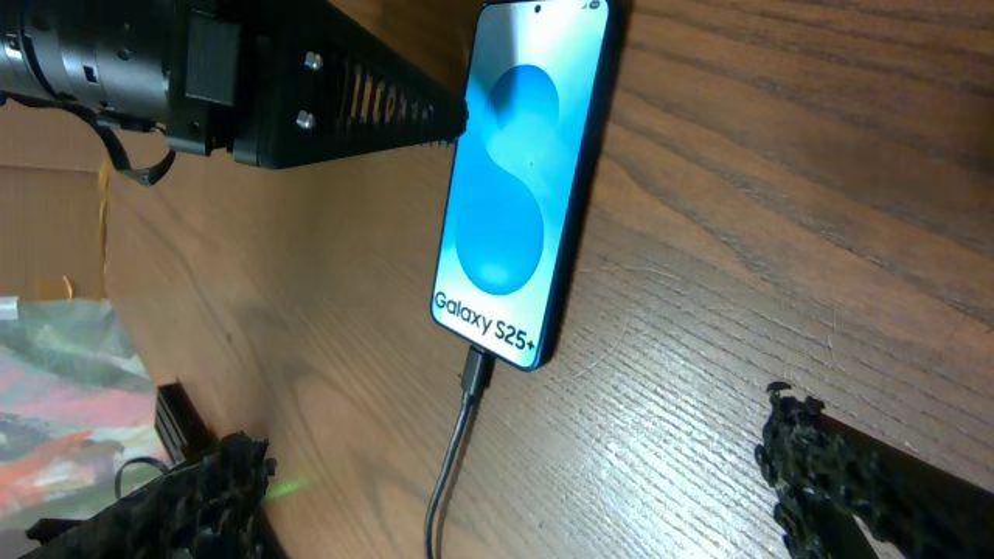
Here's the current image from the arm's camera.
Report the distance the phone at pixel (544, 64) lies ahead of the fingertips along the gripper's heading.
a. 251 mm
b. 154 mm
b.
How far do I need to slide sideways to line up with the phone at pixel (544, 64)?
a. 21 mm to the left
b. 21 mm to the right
b.
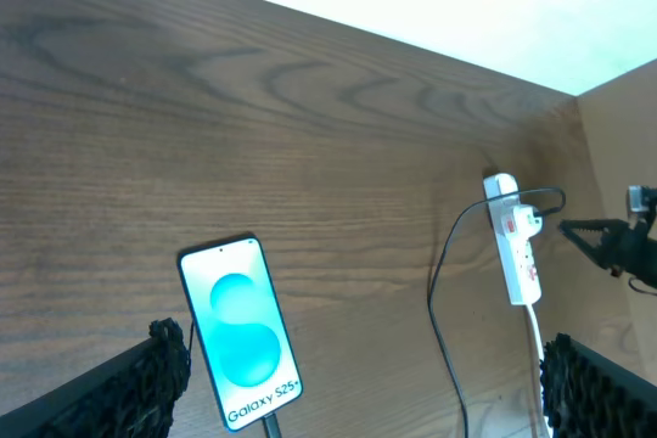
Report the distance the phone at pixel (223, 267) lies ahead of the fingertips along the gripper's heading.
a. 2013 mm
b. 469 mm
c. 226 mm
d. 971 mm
c.
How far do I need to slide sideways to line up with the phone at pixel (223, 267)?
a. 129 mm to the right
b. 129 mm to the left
b.
